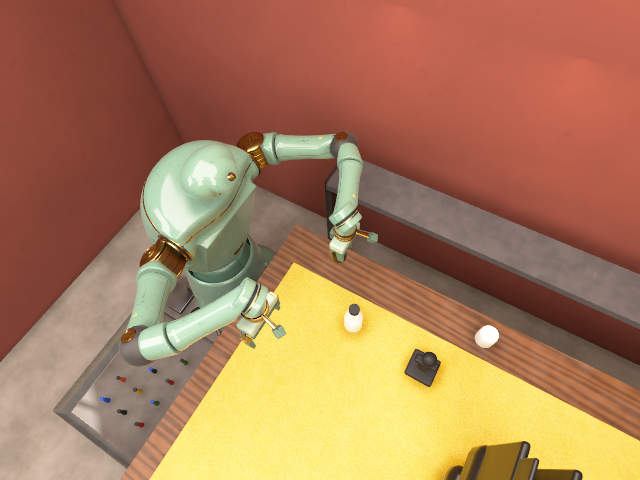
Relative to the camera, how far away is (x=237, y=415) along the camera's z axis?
4.200ft

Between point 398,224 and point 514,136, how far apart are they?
84.8 centimetres

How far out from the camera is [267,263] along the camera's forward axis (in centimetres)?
204.7

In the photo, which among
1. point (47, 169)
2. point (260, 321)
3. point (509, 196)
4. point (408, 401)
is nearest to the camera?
point (260, 321)

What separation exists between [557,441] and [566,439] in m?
0.03

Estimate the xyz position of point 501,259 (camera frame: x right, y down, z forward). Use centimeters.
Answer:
(60.8, 6.5, 138.1)

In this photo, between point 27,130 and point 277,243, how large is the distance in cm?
128.0

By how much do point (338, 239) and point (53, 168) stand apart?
152.1 cm

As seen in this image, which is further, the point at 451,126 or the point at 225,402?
the point at 451,126

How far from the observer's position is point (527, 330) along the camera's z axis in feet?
6.86

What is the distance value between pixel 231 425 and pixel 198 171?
0.78m

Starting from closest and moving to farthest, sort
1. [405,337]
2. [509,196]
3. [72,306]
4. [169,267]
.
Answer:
[169,267] → [405,337] → [509,196] → [72,306]

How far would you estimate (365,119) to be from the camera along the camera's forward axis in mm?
1613

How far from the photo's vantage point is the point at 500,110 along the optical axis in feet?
4.17

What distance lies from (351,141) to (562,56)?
592mm

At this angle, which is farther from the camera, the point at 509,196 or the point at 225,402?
the point at 509,196

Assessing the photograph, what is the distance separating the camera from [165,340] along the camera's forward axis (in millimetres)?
905

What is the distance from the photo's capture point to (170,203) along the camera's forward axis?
1.18m

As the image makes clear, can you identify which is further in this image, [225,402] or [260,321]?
[225,402]

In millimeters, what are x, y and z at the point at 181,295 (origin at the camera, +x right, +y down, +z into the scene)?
(-726, 291, 2162)

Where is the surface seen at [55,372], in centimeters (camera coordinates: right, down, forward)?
(-134.4, 67.3, 209.5)

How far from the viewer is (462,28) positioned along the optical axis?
113.0 cm

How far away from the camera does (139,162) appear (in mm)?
2387
